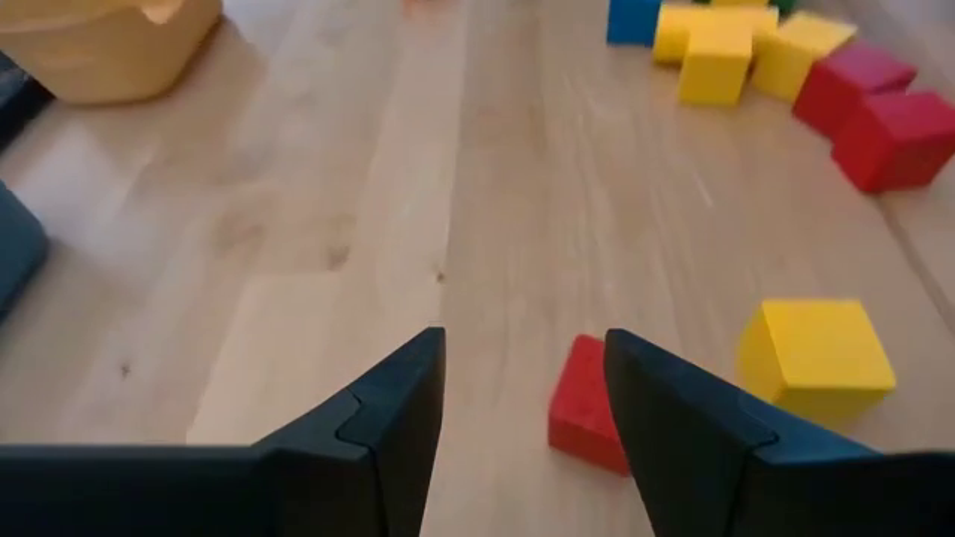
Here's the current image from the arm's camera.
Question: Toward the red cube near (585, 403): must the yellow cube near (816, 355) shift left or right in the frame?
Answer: left

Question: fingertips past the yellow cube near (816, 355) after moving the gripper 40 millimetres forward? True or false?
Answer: true

